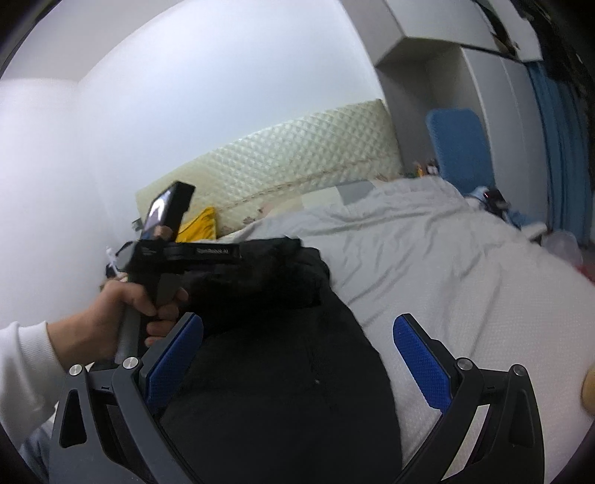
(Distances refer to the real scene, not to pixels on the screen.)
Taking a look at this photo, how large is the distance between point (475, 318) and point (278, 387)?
0.975ft

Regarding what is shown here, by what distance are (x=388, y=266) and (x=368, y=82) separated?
4.096 ft

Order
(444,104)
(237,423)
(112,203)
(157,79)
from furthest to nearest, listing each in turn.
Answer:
(112,203)
(157,79)
(444,104)
(237,423)

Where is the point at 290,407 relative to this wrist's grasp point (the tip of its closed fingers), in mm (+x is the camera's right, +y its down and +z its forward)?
(-6, 123, 62)

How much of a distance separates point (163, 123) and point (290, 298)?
60.40 inches

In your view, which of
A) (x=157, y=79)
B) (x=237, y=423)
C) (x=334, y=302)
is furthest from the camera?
(x=157, y=79)

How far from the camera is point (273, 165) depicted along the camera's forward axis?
1226 millimetres

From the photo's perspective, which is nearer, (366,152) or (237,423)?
(237,423)

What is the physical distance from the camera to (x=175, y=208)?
22.7cm

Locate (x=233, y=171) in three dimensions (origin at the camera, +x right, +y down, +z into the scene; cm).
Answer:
(-36.1, -45.1, 124.7)

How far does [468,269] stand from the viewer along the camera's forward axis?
356mm

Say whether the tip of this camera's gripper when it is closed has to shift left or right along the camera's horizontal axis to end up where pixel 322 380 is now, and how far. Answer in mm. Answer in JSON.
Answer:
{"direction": "right", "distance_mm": 28}

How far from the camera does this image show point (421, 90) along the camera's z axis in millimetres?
1006

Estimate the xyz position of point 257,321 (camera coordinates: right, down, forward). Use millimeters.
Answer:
(-65, 122, 372)

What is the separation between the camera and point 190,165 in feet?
4.065

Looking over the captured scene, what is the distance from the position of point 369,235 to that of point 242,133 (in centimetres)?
102.6

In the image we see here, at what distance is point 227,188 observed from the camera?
1.275 metres

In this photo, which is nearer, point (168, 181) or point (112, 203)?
point (168, 181)

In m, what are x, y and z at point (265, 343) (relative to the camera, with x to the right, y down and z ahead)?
(-0.044, 0.137, 0.309)

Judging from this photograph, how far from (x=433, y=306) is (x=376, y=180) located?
0.836 meters

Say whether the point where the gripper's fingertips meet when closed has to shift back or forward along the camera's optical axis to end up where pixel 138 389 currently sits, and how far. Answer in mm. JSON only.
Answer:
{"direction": "back", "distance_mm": 79}

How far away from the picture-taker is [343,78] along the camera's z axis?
1.087 metres

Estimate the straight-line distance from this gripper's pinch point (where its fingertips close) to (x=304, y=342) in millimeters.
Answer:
193

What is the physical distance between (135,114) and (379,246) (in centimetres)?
181.4

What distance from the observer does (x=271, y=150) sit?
3.937ft

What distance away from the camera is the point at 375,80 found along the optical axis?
1052 millimetres

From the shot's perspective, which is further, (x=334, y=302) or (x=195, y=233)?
(x=195, y=233)
